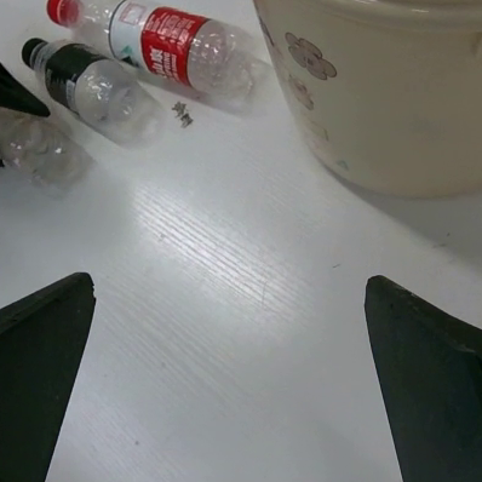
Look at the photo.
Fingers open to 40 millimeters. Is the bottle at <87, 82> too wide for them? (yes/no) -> yes
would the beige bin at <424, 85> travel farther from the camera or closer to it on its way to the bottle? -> farther
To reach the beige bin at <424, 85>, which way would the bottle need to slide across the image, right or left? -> right
